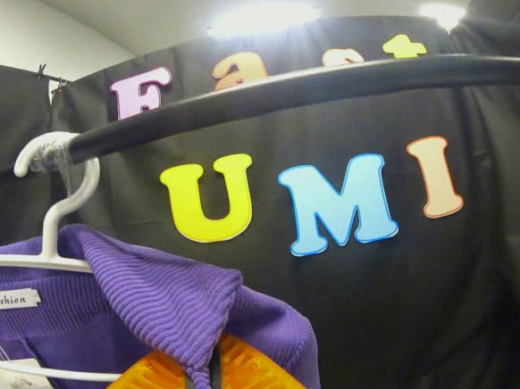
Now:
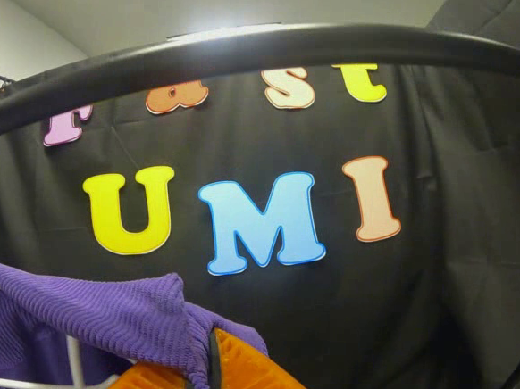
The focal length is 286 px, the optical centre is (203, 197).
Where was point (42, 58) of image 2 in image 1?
[88, 57]
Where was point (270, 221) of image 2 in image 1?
[346, 202]
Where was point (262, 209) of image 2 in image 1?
[338, 190]
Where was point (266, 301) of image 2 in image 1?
[345, 277]
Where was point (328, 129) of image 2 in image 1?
[391, 112]
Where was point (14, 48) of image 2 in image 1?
[56, 48]
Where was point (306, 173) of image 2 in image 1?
[376, 154]
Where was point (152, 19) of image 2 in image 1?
[190, 10]
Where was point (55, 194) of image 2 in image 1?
[132, 187]
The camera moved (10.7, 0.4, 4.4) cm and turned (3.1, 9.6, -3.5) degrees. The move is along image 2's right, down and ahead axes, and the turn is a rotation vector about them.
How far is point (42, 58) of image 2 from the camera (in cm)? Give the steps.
In image 1: (88, 57)
Lens distortion: too large to triangulate
Depth ≈ 201.0 cm
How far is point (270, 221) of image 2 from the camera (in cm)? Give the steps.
In image 1: (346, 202)
Lens distortion: too large to triangulate
Depth ≈ 84.5 cm
